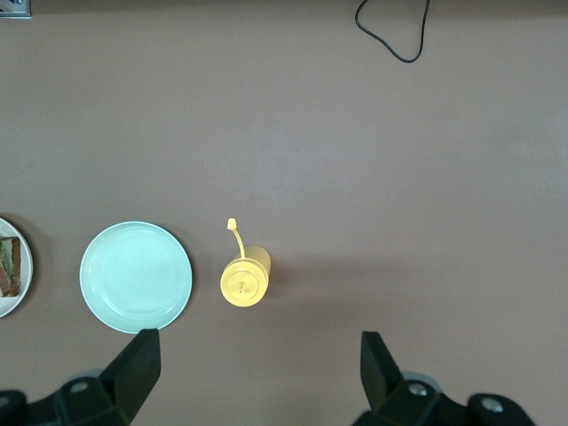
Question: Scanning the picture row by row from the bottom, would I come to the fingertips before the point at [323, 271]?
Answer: yes

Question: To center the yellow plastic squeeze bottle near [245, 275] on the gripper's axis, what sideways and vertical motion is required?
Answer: 3.9 cm to the left / 5.1 cm down

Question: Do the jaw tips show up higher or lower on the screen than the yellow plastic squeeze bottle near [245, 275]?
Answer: lower

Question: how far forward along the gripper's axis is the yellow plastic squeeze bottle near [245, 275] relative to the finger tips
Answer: 27.5 cm

